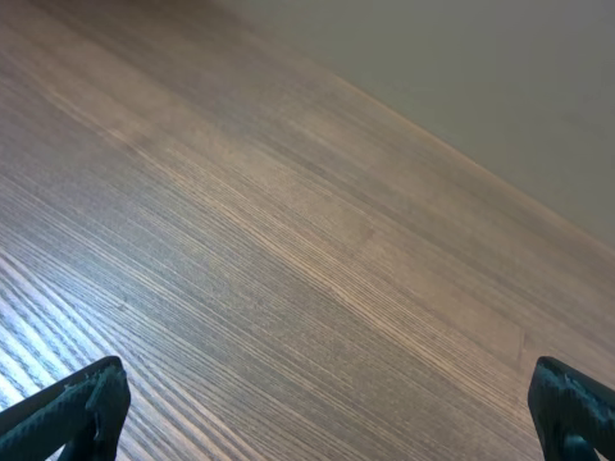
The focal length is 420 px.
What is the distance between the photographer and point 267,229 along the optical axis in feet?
1.115

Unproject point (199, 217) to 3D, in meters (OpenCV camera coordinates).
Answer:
(-0.082, -0.010, 0.323)

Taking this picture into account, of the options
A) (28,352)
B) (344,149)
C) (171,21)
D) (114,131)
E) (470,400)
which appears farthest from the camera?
(171,21)

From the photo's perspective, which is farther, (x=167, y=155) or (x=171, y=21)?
(x=171, y=21)

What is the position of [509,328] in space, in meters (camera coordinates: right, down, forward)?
(0.180, 0.087, 0.358)

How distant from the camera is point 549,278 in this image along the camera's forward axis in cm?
43.8

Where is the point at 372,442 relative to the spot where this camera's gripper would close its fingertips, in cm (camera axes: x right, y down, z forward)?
(3.4, 9.2, 14.9)

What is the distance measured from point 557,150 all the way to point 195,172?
0.454 meters

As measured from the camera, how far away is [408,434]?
255 millimetres

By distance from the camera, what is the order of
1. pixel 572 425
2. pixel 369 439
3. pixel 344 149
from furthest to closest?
pixel 344 149, pixel 369 439, pixel 572 425

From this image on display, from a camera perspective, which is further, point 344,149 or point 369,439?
point 344,149

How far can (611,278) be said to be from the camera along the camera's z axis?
48.8 cm

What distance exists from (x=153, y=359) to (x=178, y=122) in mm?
243

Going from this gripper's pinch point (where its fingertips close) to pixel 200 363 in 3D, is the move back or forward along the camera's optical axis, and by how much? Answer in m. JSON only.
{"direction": "forward", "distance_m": 0.149}

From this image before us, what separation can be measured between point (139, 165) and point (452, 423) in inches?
11.89

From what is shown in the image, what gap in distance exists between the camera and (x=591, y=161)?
19.94 inches

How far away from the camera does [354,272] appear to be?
0.340 metres

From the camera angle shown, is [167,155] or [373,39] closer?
[167,155]

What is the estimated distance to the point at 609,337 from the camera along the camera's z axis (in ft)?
1.310

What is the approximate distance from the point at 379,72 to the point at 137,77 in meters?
0.324

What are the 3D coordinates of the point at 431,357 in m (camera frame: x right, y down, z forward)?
(0.092, 0.095, 0.304)

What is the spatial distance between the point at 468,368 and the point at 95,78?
1.372 feet

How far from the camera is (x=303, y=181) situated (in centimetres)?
40.3

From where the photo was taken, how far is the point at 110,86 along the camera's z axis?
0.402 metres

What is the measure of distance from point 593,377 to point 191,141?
1.374ft

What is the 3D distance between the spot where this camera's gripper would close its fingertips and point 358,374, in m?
0.190

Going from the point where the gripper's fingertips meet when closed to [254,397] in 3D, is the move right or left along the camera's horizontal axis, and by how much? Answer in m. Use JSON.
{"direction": "left", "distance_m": 0.035}
